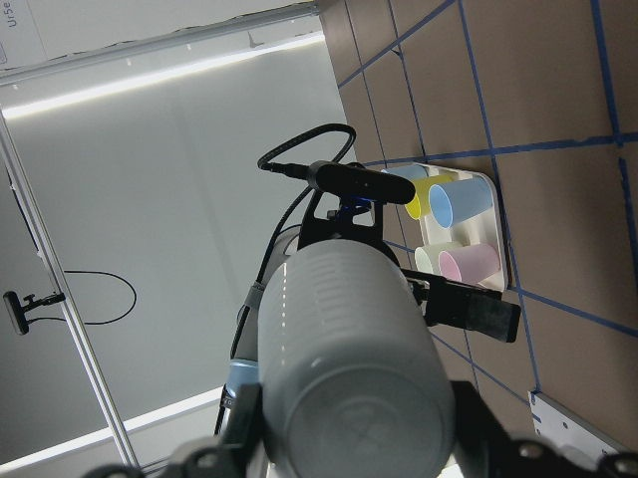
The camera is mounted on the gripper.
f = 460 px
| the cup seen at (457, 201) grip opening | 6 cm |
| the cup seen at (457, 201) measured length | 10 cm |
